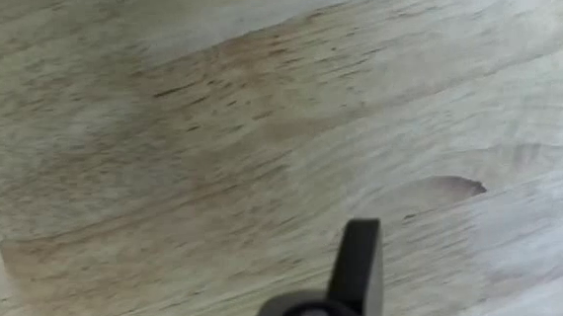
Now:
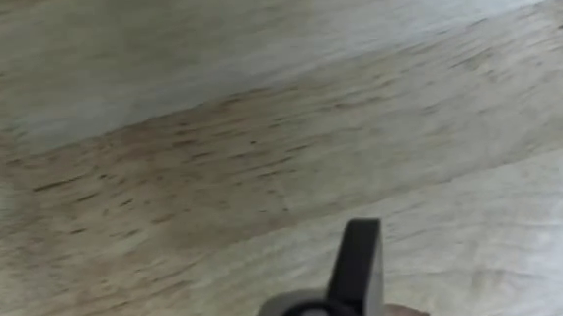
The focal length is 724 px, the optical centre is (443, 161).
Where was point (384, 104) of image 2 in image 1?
[440, 12]
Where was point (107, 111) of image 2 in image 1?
[212, 27]
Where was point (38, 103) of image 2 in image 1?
[155, 23]
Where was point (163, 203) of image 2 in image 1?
[262, 102]
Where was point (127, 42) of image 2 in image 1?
out of view
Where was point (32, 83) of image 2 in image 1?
[149, 7]
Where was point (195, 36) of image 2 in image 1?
out of view
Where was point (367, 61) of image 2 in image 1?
out of view
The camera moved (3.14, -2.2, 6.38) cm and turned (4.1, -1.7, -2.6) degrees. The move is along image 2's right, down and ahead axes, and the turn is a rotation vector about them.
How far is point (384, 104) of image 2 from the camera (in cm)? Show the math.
In image 1: (440, 12)
Lens distortion: small
With the camera's turn undone = (440, 12) rotated by (-4.1, 1.7, 2.6) degrees = (467, 66)
Parallax in x = 467 - 384 = 83 px
Pixels from centre = 467 - 443 = 24 px
Depth = (focal length × move right - pixels from centre × move ahead) / parallax = (724 × 3.14 - 24 × 6.38) / 83 = (2273.36 - 153.12) / 83 = 2120.24 / 83 = 25.5 cm
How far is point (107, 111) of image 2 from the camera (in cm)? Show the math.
In image 1: (212, 27)
Lens distortion: small
With the camera's turn undone = (212, 27) rotated by (-4.1, 1.7, 2.6) degrees = (243, 71)
Parallax in x = 243 - 107 = 136 px
Pixels from centre = 243 - 443 = -200 px
Depth = (focal length × move right - pixels from centre × move ahead) / parallax = (724 × 3.14 - (-200) × 6.38) / 136 = (2273.36 - (-1276)) / 136 = 3549.36 / 136 = 26.1 cm
